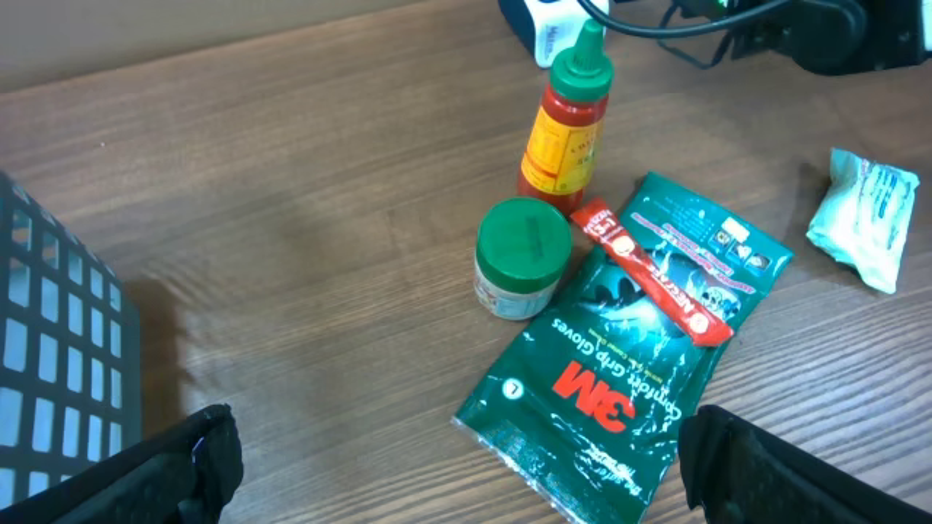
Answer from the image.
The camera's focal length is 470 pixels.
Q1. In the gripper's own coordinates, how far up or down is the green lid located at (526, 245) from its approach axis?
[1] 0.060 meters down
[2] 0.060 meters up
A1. 1

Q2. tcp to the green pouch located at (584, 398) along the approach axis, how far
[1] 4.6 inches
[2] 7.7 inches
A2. 2

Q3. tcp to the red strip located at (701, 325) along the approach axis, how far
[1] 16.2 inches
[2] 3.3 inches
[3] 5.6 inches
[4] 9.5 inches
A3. 4

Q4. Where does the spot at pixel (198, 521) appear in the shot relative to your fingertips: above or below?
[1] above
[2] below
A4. 2

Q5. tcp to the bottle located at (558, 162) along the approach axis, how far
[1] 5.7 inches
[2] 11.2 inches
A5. 2

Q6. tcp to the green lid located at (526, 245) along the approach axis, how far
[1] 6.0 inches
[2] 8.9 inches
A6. 2

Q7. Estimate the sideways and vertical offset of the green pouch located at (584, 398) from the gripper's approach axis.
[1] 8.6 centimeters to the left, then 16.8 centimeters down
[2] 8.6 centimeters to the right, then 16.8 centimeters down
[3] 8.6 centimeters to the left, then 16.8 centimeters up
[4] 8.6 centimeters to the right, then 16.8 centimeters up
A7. 2

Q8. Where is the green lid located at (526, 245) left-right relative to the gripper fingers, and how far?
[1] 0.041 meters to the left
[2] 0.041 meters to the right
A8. 2

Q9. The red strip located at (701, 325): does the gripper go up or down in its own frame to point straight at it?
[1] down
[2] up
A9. 1

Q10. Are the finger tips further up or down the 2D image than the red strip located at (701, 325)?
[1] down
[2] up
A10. 1

